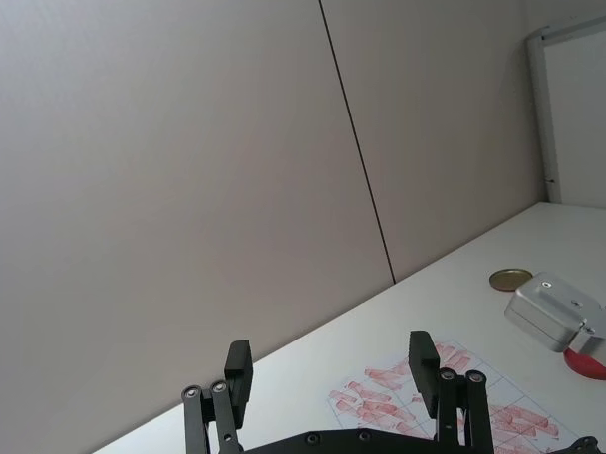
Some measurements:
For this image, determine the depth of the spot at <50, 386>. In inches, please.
roughly 20.4 inches
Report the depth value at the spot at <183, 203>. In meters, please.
roughly 0.550 meters
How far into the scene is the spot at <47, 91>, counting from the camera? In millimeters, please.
roughly 462 millimeters
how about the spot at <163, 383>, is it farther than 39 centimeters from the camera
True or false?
true
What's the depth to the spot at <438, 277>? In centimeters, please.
roughly 69.1 centimeters
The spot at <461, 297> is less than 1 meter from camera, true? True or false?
true
